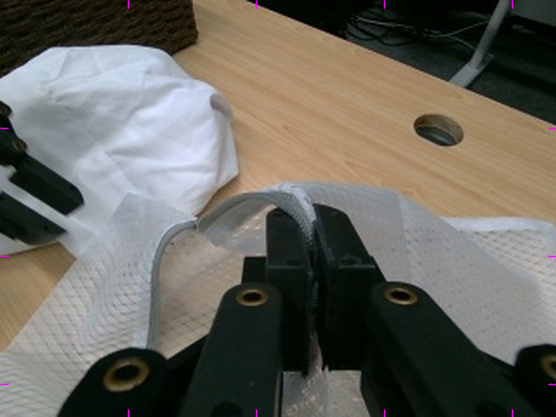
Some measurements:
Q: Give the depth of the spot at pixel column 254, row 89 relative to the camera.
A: 42.0 cm
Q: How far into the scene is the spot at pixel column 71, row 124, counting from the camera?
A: 28.8 cm
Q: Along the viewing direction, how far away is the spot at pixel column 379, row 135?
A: 38.1 cm
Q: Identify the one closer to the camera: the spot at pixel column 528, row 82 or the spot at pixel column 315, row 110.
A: The spot at pixel column 315, row 110
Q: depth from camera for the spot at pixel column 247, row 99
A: 40.9 cm
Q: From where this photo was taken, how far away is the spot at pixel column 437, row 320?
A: 6.3 cm
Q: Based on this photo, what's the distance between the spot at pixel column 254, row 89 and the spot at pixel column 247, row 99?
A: 2.0 cm
